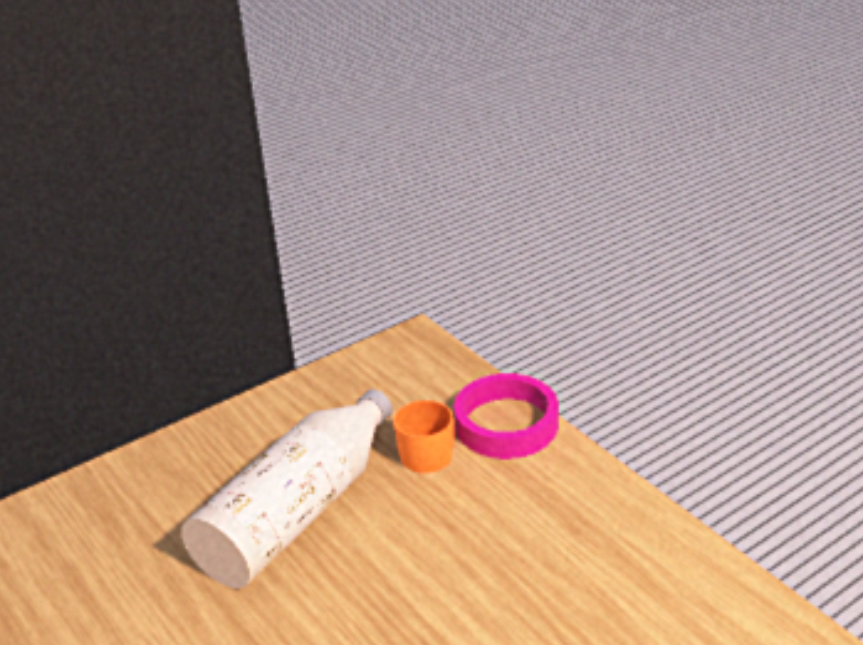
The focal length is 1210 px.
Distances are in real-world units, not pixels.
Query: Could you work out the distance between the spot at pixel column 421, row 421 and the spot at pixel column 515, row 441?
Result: ~0.09m
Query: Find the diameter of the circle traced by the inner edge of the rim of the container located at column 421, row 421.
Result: ~0.05m
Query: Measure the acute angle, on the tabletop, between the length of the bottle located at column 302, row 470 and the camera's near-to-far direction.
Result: ~36 degrees
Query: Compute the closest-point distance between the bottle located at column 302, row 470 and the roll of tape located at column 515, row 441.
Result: ~0.06m
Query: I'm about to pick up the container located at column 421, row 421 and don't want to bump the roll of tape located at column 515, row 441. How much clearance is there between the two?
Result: ~0.01m
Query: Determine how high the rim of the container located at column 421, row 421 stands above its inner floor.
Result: ~0.04m
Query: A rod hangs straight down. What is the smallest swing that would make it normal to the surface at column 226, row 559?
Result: ~90 degrees
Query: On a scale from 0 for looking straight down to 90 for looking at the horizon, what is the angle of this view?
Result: ~55 degrees
